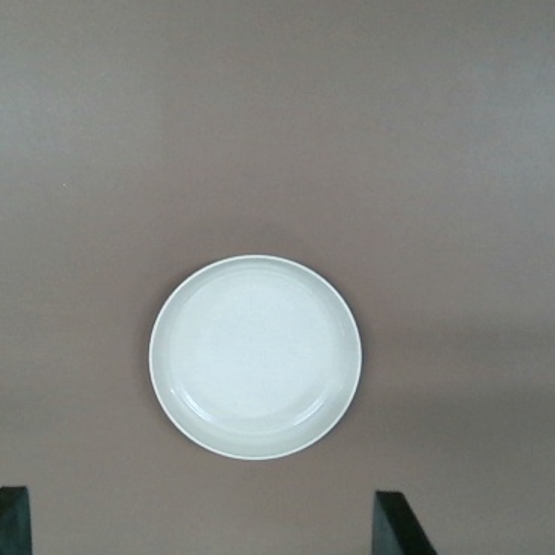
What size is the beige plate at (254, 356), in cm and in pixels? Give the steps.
Real size ≈ 19.9 cm
Opposite edges: (150, 358), (361, 358)
Apparent size = 361 - 150 = 211 px
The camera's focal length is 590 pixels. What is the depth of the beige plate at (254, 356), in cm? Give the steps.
Distance from the camera = focal length · real size / apparent size = 590 · 19.9 / 211 = 55.6 cm
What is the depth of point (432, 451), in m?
0.585
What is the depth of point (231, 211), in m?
0.548
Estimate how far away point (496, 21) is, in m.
0.520
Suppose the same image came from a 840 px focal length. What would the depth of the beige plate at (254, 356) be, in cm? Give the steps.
Distance from the camera = focal length · real size / apparent size = 840 · 19.9 / 211 = 79.2 cm
